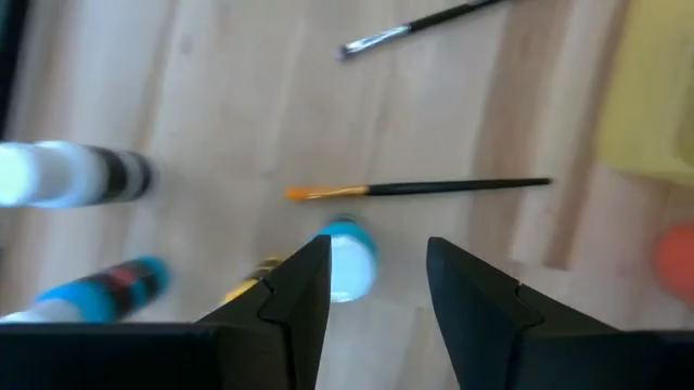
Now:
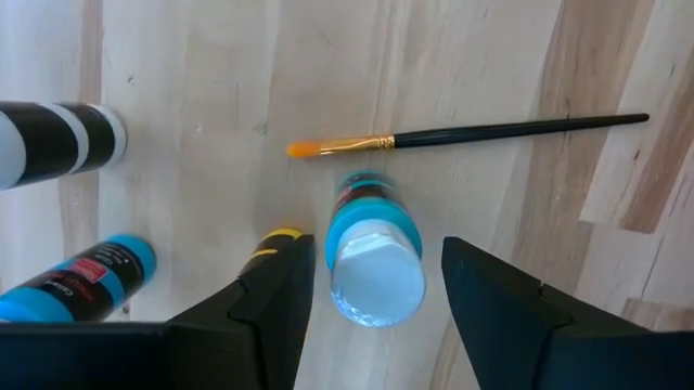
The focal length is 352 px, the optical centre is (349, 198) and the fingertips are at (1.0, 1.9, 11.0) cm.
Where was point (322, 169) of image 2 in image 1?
[312, 210]
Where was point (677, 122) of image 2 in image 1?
[574, 187]
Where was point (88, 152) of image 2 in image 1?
[140, 185]
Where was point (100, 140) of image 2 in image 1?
[144, 177]
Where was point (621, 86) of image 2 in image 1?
[533, 157]
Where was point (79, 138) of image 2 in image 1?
[134, 173]
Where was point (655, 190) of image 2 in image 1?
[564, 238]
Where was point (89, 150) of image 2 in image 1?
[141, 184]
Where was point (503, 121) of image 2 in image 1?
[449, 179]
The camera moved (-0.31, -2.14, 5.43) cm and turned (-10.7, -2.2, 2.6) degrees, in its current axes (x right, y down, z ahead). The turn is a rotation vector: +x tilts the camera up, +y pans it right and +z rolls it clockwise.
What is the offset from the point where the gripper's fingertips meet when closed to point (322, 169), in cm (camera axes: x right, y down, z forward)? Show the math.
Match in image 1: (312, 210)
Lens distortion: small
With the camera's turn undone = (312, 210) rotated by (10.7, 2.2, -2.6) degrees = (324, 145)
Disparity in y = 145 - 169 = -24 px
Pixels from centre = 145 - 198 = -53 px
Depth = (focal length * move down - pixels from centre * move ahead) / disparity = (352 * (-2.14) - (-53) * 5.43) / (-24) = (-753.28 - (-287.79)) / (-24) = -465.49 / (-24) = 19.4 cm
Right of the camera = (x - centre x) * depth / focal length = (322 - 349) * 19.4 / 352 = -1.5 cm
Down from the camera = (y - centre y) * depth / focal length = (169 - 198) * 19.4 / 352 = -1.6 cm
From the fingertips = (right, down, depth) - fingertips = (-1.5, -1.6, 19.4) - (1.0, 1.9, 11.0) = (-2.5, -3.5, 8.4) cm
Would closing now pinch that exact spot? no
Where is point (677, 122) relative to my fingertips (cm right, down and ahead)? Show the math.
Match in image 1: (574, 187)
Lens distortion: small
With the camera's turn undone = (574, 187) rotated by (10.7, 2.2, -2.6) degrees = (598, 108)
Disparity in x = 598 - 677 = -79 px
Pixels from centre = 598 - 349 = 249 px
Depth = (focal length * move right - pixels from centre * move ahead) / disparity = (352 * (-0.31) - 249 * 5.43) / (-79) = (-109.12 - 1352.07) / (-79) = -1461.19 / (-79) = 18.5 cm
Right of the camera: about 17.5 cm
Down from the camera: about -4.0 cm
From the fingertips = (right, down, depth) - fingertips = (17.5, -4.0, 18.5) - (1.0, 1.9, 11.0) = (16.5, -5.9, 7.5) cm
Would closing now pinch that exact spot? no
